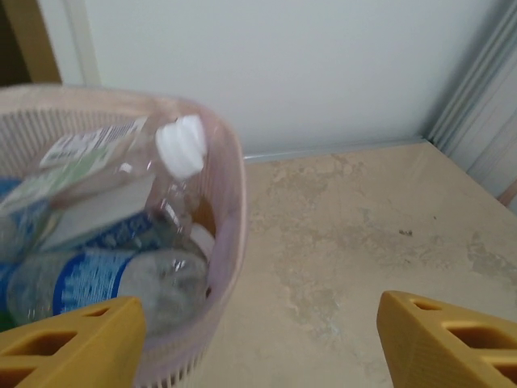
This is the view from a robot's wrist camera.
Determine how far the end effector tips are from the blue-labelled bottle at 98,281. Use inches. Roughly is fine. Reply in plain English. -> The distance from the fingertips to the blue-labelled bottle at 98,281 is 5 in.
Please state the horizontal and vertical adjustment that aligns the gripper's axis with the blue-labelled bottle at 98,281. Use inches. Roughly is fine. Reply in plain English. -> To line the gripper up with the blue-labelled bottle at 98,281 in its own frame, it should move 4 in left and 2 in down.
